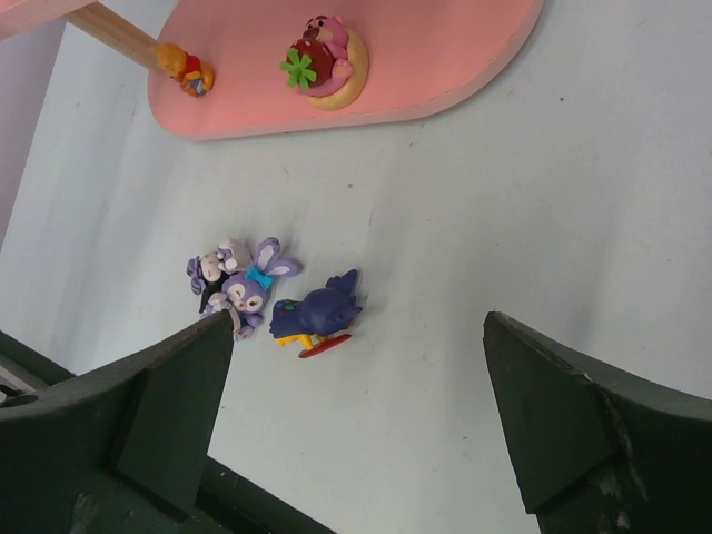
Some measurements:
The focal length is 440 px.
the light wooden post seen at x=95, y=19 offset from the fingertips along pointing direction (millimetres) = 335
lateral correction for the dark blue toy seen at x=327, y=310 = left
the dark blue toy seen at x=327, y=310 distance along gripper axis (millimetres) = 84
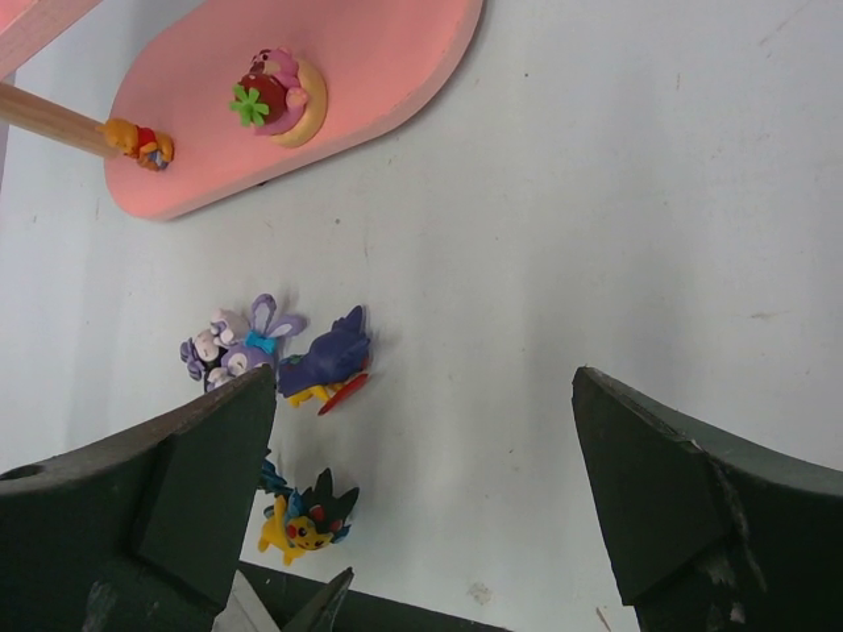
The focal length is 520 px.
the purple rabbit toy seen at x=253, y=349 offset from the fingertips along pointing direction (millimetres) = 131
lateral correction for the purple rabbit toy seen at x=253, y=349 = left
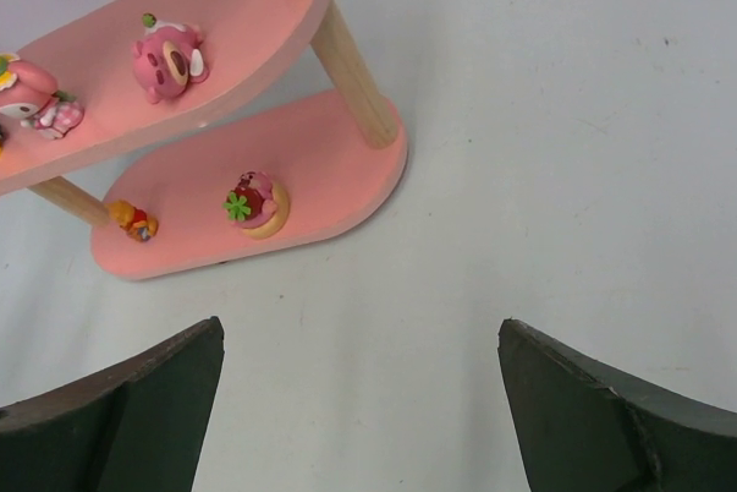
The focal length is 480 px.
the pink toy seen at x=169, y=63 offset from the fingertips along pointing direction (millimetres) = 198
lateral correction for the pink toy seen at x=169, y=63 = left
